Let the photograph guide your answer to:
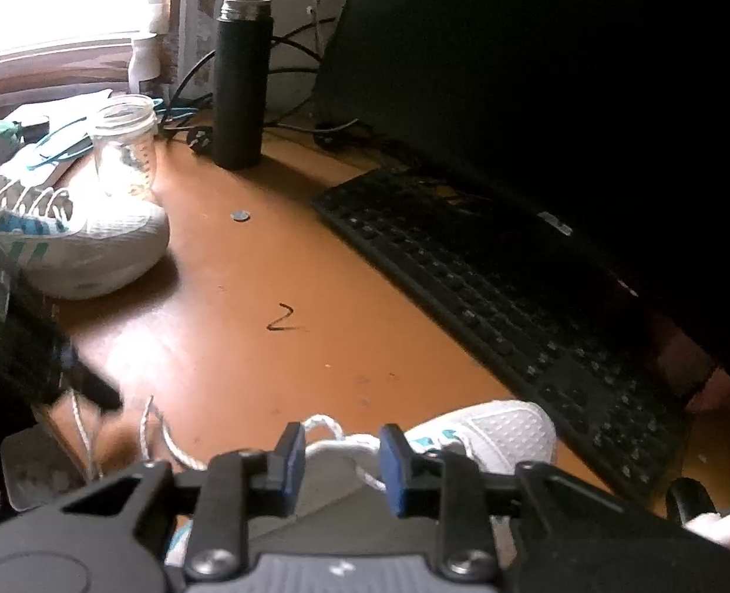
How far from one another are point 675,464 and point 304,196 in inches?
19.00

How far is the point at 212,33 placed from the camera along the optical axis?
0.56m

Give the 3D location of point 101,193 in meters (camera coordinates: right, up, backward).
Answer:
(-0.298, 0.124, -0.429)

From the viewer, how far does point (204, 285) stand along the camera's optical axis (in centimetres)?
36.4

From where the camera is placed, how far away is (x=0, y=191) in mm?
257

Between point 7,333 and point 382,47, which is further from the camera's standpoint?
point 382,47

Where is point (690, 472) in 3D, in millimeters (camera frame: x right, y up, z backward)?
(325, -163, -317)

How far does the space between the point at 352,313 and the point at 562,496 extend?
1.000 feet

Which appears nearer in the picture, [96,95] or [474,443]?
[474,443]

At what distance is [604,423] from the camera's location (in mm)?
316

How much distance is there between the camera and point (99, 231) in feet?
1.02

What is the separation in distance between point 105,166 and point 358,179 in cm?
28.0

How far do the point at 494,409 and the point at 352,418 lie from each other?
101mm

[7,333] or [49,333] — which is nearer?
[7,333]

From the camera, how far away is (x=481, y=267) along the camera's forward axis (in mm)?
413

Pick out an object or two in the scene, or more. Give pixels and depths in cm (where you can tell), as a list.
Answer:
- lace (79, 425)
- black flask (244, 84): 44.0 cm
- orange table (255, 278): 38.3 cm
- glass jar (126, 148)
- keyboard (490, 289): 39.4 cm

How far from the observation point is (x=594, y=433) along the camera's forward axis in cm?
31.0

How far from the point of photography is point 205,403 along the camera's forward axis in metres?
0.29
